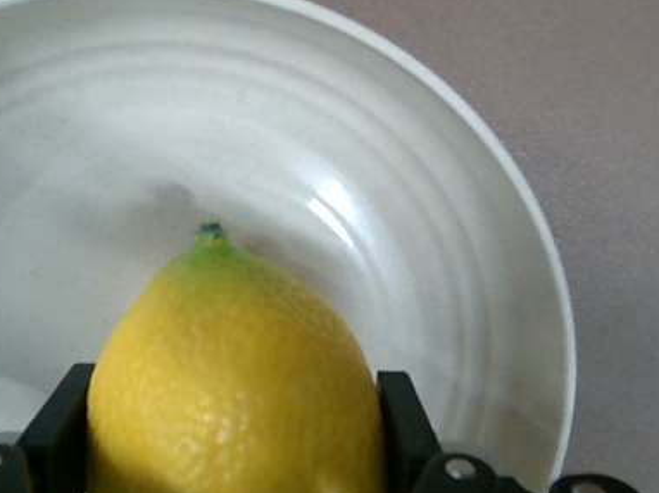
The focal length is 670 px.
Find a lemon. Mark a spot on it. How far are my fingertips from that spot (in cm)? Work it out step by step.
Where the fingertips would meet: pixel (241, 416), depth ≈ 16.4 cm
Lemon: pixel (237, 450), depth ≈ 11.5 cm
Forward = object depth - fingertip depth = 11.5 - 16.4 = -4.9 cm
Right of the fingertips ≈ 0.2 cm
Down from the fingertips ≈ -1.3 cm
Straight-line distance = sqrt(forward^2 + right^2 + down^2) = sqrt((-4.9)^2 + 0.2^2 + (-1.3)^2) = 5.1 cm
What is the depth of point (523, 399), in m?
0.167
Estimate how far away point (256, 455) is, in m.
0.115
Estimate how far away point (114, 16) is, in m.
0.140
